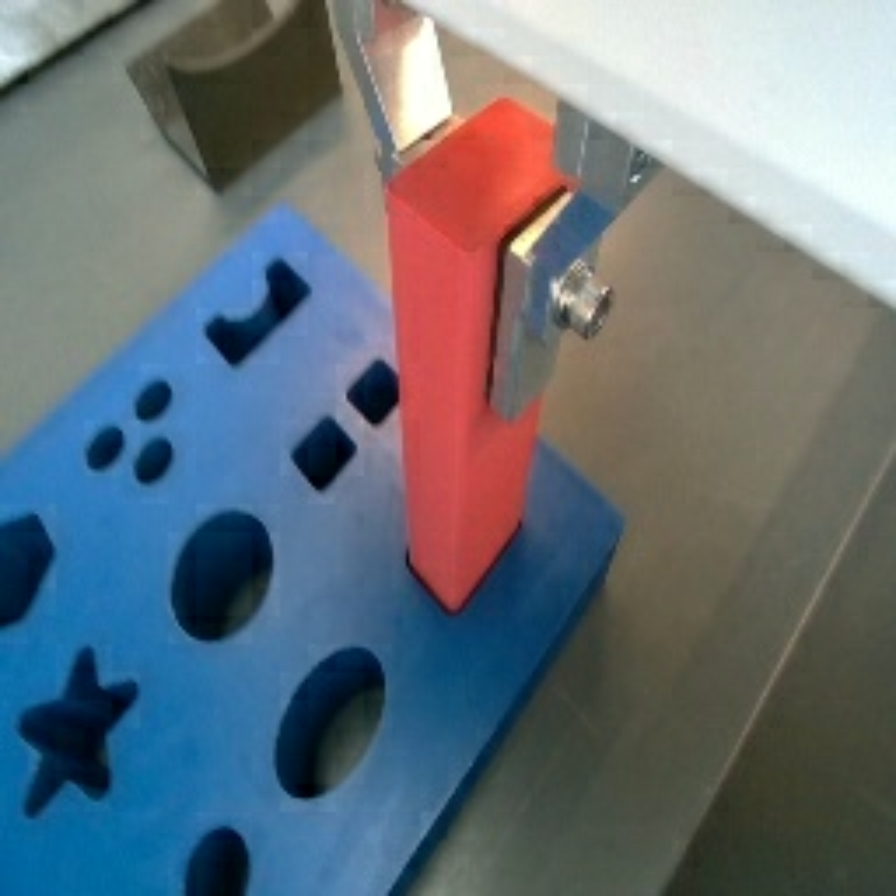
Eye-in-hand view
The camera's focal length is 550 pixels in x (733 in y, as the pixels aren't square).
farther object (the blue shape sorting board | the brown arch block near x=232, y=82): The brown arch block.
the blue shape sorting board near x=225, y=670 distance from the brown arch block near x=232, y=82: 11.8 in.
